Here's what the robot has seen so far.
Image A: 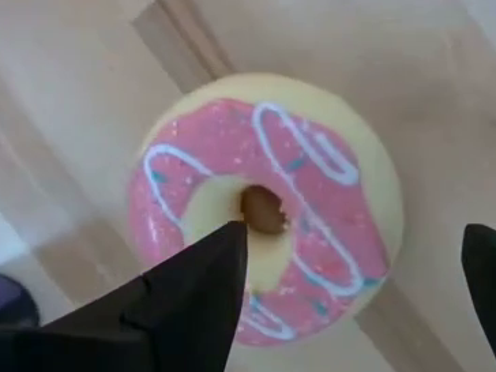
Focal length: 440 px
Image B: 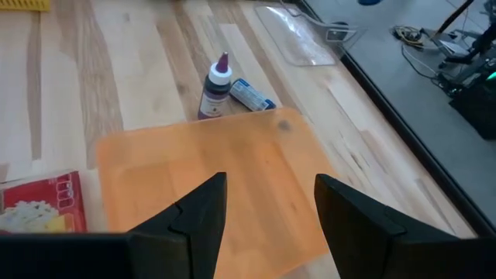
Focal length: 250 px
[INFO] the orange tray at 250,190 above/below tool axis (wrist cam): down 13 centimetres
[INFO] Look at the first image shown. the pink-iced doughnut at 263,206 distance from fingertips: 4 centimetres
